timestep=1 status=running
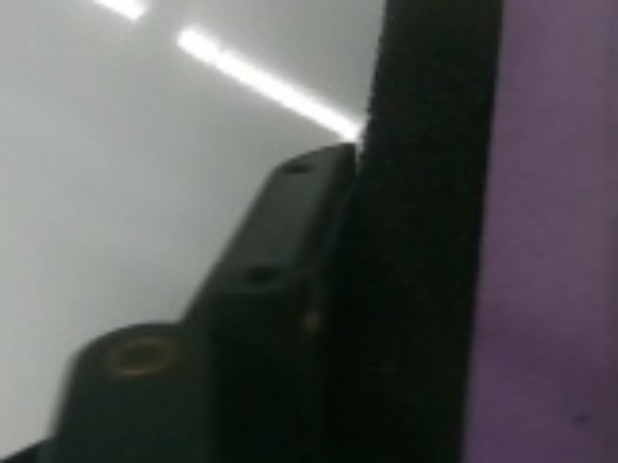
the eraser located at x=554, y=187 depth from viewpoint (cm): 7.9
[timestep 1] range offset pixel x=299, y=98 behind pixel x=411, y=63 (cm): 4.8
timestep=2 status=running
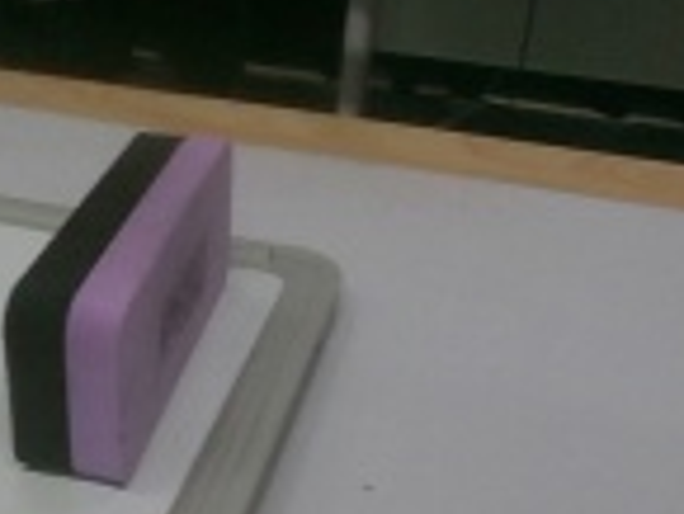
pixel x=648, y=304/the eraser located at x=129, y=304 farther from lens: pixel x=648, y=304
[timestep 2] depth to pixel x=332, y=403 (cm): 29.5
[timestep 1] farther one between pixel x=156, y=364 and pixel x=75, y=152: pixel x=75, y=152
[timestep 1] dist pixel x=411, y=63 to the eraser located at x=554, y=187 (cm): 2.3
